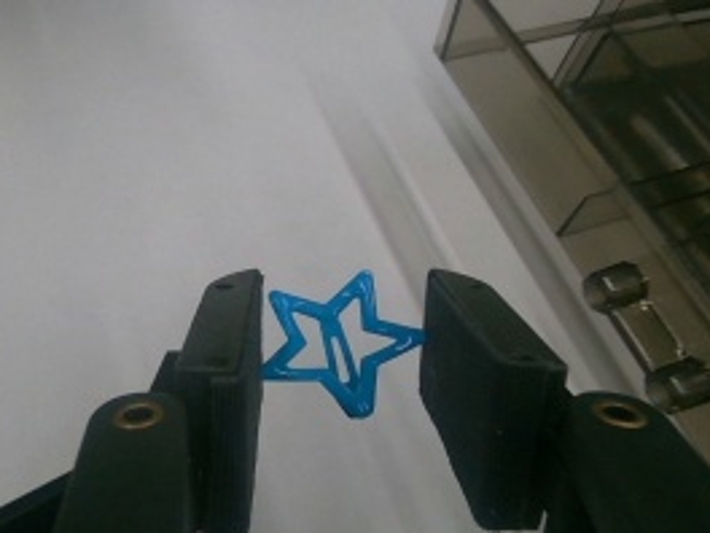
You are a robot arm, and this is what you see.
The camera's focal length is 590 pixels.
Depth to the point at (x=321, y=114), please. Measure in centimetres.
22 centimetres
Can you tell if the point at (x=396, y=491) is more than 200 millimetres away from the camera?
no
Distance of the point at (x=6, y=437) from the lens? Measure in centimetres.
14 centimetres
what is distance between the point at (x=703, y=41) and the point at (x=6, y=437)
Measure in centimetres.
23 centimetres
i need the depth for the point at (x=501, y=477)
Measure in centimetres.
8 centimetres
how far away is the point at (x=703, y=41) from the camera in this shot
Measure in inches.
8 inches
